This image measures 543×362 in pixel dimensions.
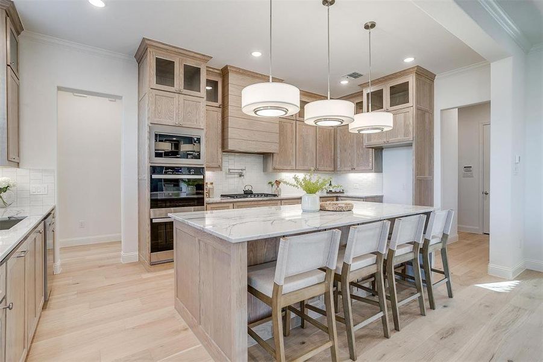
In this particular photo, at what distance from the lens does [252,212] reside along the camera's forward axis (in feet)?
8.61

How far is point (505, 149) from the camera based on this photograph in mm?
3412

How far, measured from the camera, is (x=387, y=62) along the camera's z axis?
165 inches

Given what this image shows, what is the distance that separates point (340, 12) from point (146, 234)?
353 centimetres

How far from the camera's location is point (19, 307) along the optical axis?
1.63m

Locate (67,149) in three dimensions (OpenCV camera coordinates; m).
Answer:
(-3.62, -0.56, 4.96)

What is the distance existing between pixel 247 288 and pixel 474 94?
4626mm

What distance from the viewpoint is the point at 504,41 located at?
3.22 meters

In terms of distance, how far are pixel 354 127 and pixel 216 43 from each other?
6.92ft

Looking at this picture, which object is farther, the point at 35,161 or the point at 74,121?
the point at 74,121

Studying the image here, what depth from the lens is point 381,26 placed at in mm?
3225

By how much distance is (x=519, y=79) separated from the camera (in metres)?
3.56

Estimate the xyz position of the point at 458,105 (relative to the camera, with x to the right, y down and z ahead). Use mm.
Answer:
(3021, -1213, 4523)

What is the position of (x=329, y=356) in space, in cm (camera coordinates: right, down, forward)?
(39, 119, 189)

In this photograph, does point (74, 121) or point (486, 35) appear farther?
point (74, 121)

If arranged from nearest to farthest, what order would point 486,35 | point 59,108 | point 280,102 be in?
point 280,102
point 486,35
point 59,108

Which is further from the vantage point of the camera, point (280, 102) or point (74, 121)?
point (74, 121)

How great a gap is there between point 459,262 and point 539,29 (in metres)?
3.08

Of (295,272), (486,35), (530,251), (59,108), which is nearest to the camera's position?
(295,272)

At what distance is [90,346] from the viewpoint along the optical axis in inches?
81.4

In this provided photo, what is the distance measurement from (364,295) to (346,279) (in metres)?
1.17

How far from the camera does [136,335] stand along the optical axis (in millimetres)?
2199

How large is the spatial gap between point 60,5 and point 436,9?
3581 millimetres
